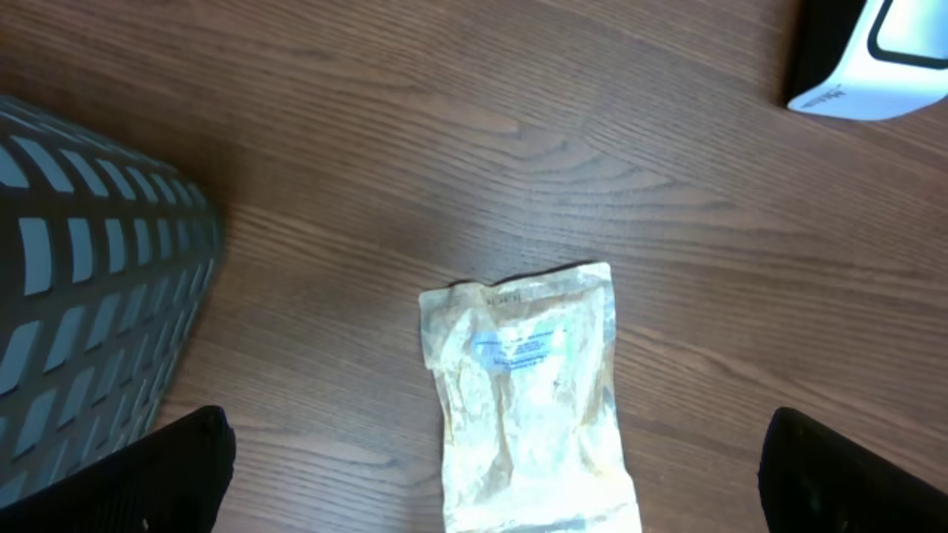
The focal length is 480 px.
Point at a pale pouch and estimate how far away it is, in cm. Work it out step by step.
Position in the image: (529, 393)
Edges: (443, 417), (614, 397)
Apparent size = √((614 - 443)² + (417 - 397)²) = 172 px
Actual size ≈ 13.7 cm
Distance = focal length · actual size / apparent size = 480 · 13.7 / 172 = 38.2 cm
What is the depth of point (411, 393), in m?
0.385
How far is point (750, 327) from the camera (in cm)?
40.2
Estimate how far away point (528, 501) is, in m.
0.385
